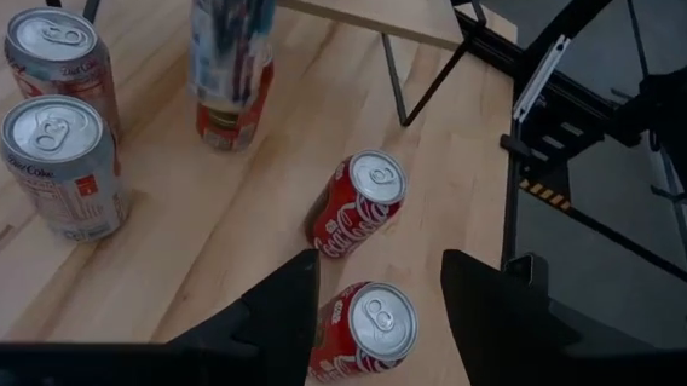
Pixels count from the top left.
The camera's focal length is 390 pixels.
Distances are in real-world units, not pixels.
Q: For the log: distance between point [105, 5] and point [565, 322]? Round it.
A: about 58 cm
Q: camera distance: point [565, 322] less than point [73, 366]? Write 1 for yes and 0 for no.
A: 0
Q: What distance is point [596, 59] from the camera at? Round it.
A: about 302 cm
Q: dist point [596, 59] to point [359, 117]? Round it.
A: about 329 cm
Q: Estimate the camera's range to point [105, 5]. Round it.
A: about 47 cm
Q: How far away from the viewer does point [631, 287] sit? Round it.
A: about 186 cm
